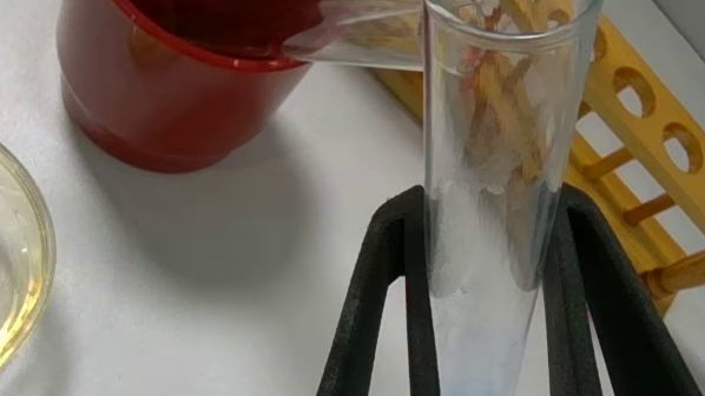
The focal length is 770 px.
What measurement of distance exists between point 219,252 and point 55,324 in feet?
0.20

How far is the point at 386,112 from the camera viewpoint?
349mm

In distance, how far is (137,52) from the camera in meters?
0.22

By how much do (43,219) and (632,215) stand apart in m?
0.27

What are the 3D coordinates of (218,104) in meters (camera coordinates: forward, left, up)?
(0.237, 0.039, 0.028)

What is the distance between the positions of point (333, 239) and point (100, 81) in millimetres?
111

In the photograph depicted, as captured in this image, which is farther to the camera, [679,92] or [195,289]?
[679,92]

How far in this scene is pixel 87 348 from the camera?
0.837 ft

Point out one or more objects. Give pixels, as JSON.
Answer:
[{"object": "blue tube", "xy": [493, 197]}, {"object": "rack", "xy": [676, 164]}]

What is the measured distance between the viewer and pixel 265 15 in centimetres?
25.4

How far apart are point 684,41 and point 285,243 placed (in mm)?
320

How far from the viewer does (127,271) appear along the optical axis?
0.27 metres

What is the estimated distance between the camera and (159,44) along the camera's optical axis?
8.29 inches

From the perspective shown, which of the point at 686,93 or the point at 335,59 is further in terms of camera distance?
the point at 686,93

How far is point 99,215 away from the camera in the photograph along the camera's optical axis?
0.901 feet

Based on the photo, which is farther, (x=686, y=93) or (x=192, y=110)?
(x=686, y=93)

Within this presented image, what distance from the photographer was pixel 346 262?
1.018 feet

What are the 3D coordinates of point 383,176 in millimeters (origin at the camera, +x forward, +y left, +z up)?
(335, -14, 9)
